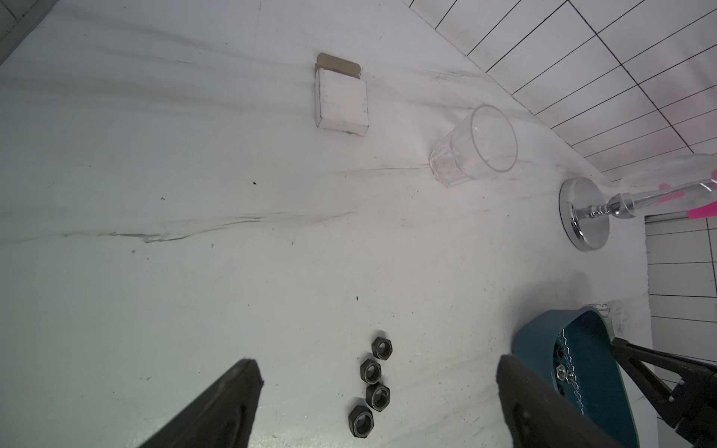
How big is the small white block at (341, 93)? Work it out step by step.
True size ~ 6.6 cm
Edges: (341, 73), (342, 130)
Apparent size = sqrt((342 - 341)**2 + (130 - 73)**2) = 57 px
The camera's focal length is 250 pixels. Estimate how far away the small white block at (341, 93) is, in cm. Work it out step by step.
Distance = focal length * true size / apparent size = 250 * 6.6 / 57 = 28.9 cm
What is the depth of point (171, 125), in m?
0.237
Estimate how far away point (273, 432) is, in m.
0.236
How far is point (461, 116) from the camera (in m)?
0.421
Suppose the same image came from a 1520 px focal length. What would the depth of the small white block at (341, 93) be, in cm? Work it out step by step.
Distance = focal length * true size / apparent size = 1520 * 6.6 / 57 = 176.0 cm
